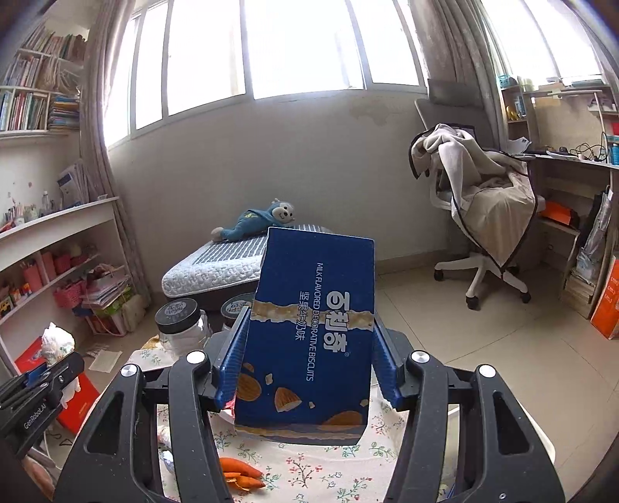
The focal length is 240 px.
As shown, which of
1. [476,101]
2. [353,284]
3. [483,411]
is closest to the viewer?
[483,411]

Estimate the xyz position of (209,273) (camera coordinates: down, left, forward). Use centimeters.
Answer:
(6.4, 30.8, 69.3)

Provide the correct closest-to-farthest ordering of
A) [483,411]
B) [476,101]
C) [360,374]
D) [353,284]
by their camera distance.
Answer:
[483,411]
[360,374]
[353,284]
[476,101]

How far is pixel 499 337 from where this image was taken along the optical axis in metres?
0.67

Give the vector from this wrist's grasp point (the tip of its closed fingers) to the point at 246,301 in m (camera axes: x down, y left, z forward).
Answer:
(0.051, 0.115, 0.289)

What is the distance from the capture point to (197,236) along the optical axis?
123.4cm

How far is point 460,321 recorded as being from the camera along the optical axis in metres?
0.83

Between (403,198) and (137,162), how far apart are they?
156.4 centimetres

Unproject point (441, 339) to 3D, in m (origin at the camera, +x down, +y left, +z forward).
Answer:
(0.329, -0.500, 0.764)

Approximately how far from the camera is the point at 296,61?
40.00 inches

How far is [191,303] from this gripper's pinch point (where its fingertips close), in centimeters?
36.4

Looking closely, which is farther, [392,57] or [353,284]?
[392,57]

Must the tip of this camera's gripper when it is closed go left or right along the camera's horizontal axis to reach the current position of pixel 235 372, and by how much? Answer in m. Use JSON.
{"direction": "left", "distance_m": 0.030}

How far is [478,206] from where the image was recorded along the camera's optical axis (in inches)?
28.23

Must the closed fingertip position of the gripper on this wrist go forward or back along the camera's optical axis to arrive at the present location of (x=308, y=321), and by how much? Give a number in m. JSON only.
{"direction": "back", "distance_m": 0.030}

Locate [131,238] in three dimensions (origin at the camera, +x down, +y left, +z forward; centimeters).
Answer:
(-8.9, 108.8, 116.0)

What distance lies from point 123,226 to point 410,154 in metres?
1.63

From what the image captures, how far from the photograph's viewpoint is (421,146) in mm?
952

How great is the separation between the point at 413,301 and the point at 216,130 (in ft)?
4.31

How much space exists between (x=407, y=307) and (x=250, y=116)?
1218 mm

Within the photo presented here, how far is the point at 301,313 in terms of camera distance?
0.10 meters

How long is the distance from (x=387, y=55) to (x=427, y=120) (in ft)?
1.70

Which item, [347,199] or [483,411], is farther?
[347,199]

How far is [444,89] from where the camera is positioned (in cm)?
94.7

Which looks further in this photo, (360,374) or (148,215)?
(148,215)

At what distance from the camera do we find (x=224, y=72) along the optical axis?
99.7cm

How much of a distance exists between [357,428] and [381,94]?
1419 millimetres
